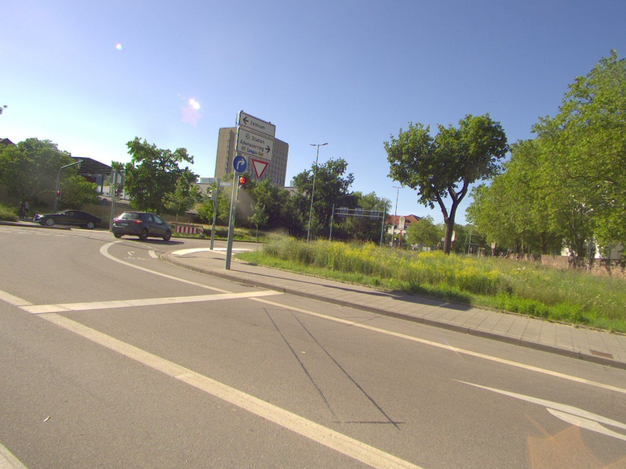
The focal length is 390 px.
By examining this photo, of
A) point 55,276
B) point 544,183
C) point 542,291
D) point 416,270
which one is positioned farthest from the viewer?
point 544,183

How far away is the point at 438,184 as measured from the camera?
1012 inches

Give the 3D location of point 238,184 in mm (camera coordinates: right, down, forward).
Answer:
(-13538, -8687, 70924)

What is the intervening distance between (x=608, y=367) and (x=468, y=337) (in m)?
2.37

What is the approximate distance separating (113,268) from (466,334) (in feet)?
32.1

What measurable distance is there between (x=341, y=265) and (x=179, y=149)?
48482 mm

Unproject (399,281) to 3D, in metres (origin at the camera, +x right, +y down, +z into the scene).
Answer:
(3.08, 1.63, 13.61)

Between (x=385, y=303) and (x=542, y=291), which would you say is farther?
(x=542, y=291)

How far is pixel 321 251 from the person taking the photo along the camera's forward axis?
16040 millimetres

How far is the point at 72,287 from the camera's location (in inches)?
311

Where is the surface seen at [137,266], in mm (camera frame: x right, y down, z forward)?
(-5604, 1007, 12499)

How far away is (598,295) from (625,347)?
4535 millimetres

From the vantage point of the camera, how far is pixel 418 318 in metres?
8.76

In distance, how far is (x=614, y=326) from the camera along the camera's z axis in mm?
9406

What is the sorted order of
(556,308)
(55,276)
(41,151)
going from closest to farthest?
1. (55,276)
2. (556,308)
3. (41,151)

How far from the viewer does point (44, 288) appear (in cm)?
744

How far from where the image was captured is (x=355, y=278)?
13280mm

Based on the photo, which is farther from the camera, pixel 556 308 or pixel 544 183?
pixel 544 183

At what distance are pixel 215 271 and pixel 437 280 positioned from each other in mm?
7575

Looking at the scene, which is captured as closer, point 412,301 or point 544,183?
point 412,301

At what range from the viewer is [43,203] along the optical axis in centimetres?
5124

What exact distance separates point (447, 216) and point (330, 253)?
49.8 ft

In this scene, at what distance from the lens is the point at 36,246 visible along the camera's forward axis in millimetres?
14376
